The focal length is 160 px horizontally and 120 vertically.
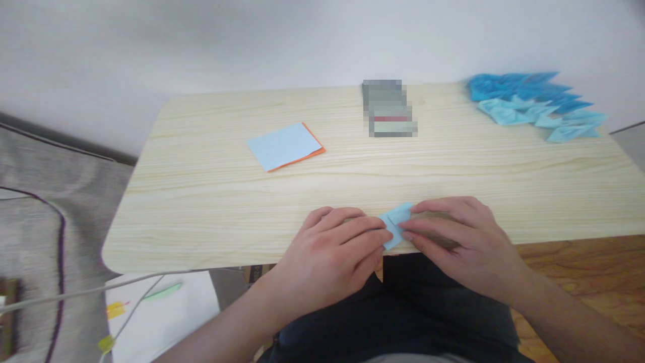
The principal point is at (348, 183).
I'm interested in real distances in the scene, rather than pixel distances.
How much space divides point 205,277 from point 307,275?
1.700 feet

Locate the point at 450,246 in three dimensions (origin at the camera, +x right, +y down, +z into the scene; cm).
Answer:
(11.6, 9.6, 18.2)

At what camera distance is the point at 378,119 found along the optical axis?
0.283m

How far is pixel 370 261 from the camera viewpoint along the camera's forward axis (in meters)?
0.173

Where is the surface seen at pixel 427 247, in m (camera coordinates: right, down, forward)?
(0.091, 0.100, 0.185)

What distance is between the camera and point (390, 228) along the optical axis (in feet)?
0.705

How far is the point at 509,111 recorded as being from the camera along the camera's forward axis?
0.909ft

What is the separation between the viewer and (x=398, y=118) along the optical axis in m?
0.280

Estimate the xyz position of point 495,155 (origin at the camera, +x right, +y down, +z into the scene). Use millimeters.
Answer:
(243, -60, 265)

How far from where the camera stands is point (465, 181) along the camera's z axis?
0.814ft

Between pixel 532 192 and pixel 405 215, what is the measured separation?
0.214 meters

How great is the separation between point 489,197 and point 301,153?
0.993 feet

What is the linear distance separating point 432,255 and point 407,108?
11.80 inches

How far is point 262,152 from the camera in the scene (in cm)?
25.0

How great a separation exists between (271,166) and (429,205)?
23.2 centimetres

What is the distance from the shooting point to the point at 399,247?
210 millimetres

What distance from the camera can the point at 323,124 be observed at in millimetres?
283

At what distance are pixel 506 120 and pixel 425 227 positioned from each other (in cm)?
30.4
